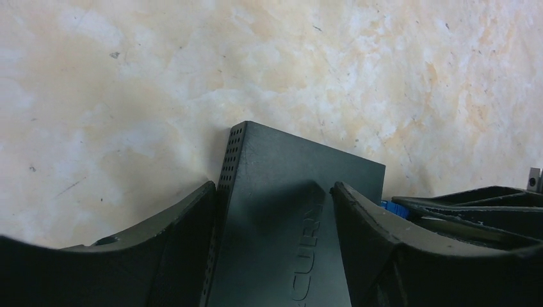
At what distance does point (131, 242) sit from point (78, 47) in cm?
11.0

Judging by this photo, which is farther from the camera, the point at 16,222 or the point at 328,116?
the point at 328,116

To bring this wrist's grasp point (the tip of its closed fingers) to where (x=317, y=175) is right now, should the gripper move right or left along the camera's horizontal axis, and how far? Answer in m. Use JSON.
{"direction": "right", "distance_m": 0.023}

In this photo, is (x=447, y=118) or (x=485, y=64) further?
(x=485, y=64)

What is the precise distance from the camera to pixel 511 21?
32.3 cm

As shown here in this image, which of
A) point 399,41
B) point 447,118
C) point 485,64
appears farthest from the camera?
point 485,64

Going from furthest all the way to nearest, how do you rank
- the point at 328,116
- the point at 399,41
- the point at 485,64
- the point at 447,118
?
the point at 485,64
the point at 447,118
the point at 399,41
the point at 328,116

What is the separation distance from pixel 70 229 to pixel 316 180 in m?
0.121

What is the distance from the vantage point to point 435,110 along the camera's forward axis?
24.8 centimetres

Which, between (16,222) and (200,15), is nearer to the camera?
(16,222)

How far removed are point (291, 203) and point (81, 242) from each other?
10.1 cm

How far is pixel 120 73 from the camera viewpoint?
137mm

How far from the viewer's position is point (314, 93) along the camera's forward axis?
0.189m

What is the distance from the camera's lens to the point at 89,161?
129 millimetres

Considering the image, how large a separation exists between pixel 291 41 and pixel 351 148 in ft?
0.282

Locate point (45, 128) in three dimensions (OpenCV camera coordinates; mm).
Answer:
(-104, -11, 123)

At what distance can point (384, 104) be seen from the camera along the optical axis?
0.219 m

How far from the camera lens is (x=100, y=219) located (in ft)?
0.426

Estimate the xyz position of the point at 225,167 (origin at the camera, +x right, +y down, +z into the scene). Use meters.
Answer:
(-0.027, 0.007, 0.151)

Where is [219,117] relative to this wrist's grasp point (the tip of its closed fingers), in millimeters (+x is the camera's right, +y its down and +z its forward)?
(-33, -40, 10)

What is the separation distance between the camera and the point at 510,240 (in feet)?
0.493

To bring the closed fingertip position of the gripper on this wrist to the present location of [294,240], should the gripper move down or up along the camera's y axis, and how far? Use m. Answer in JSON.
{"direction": "down", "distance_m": 0.026}

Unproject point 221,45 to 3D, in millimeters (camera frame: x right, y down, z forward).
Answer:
(-32, -63, 162)

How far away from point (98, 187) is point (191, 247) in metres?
0.063

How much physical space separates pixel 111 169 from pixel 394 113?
0.663 ft

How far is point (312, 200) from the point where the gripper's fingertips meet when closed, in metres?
0.021

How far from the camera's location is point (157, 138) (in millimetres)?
143
